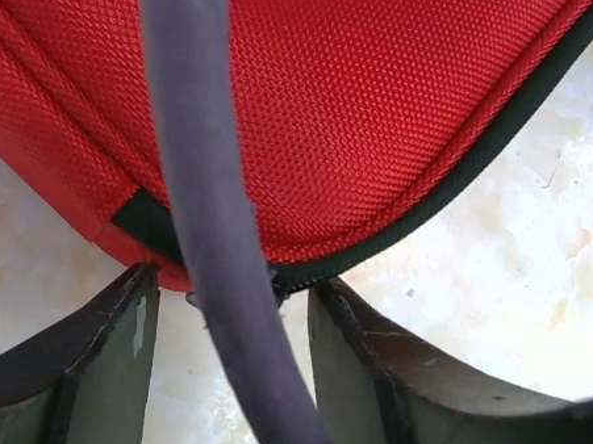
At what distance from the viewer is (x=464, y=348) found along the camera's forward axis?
244 mm

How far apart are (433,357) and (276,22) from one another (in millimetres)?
75

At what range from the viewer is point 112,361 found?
0.306ft

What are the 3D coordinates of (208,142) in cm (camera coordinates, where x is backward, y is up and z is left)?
(-6.6, 0.9, 1.1)

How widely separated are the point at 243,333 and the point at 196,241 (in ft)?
0.042

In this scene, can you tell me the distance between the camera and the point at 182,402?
0.197 metres

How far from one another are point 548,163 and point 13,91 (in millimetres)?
238

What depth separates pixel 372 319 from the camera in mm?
108

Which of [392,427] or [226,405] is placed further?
[226,405]

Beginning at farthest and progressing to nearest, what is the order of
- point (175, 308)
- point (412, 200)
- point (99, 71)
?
point (175, 308), point (412, 200), point (99, 71)

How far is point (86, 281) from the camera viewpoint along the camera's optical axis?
7.43 inches

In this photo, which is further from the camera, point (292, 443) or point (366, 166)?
point (366, 166)

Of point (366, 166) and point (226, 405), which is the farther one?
point (226, 405)

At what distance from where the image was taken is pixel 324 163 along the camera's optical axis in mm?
122

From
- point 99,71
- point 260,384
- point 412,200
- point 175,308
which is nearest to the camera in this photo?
point 260,384

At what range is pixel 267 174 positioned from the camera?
11.8cm

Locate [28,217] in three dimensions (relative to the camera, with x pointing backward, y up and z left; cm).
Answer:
(-18.4, 0.1, 9.1)

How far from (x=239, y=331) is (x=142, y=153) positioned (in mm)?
54

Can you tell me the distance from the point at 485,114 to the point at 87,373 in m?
0.105

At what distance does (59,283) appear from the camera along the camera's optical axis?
0.608 feet

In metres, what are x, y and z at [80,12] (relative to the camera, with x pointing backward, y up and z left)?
(-0.107, 0.041, 0.043)

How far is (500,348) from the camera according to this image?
251mm

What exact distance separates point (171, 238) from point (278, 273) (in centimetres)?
2.4
